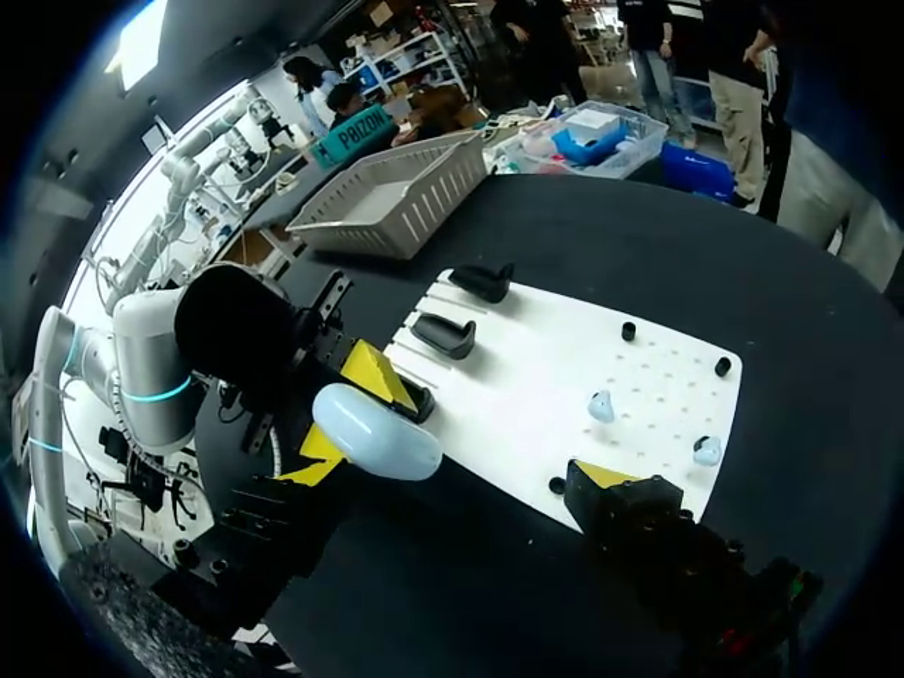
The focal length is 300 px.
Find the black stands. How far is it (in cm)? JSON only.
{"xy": [445, 334], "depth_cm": 23.2}
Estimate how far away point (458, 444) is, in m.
0.213
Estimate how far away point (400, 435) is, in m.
0.101
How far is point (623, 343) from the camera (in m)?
0.197
